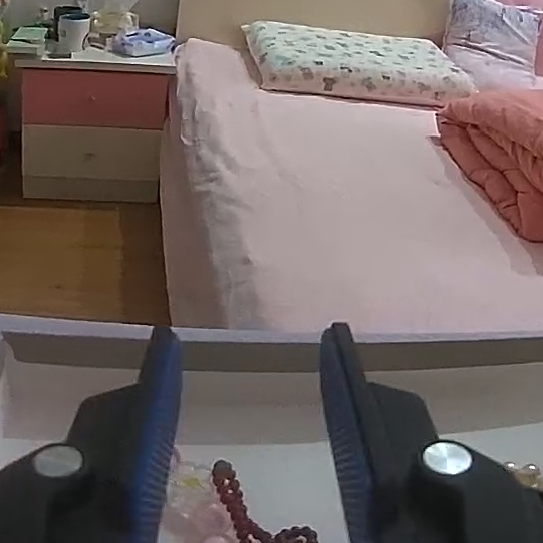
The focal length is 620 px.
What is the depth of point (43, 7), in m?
1.910
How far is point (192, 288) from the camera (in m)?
1.117
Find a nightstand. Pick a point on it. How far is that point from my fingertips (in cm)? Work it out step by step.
Where the fingertips would meet: pixel (250, 355), depth ≈ 13.1 cm
Nightstand: pixel (94, 107), depth ≈ 174.0 cm
Ahead = object depth - fingertip depth = 174.0 - 13.1 = 160.9 cm
Right of the fingertips ≈ -45.5 cm
Down from the fingertips ≈ -28.5 cm
Distance = √(ahead² + right² + down²) = √(160.9² + (-45.5)² + (-28.5)²) = 169.6 cm
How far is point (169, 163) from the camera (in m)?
1.600
